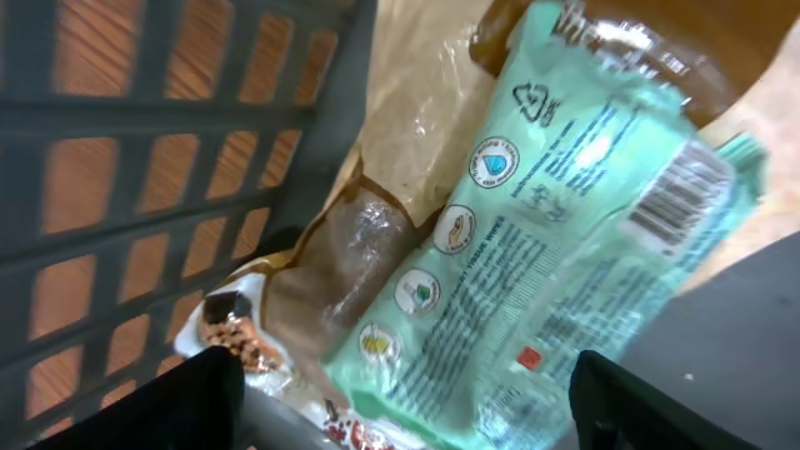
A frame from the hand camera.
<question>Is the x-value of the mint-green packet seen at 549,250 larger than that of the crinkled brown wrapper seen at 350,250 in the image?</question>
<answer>yes</answer>
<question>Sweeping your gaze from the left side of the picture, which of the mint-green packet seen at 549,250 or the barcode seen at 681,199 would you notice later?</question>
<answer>the barcode</answer>
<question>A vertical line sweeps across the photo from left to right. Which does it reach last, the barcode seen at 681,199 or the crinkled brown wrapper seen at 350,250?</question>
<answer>the barcode</answer>
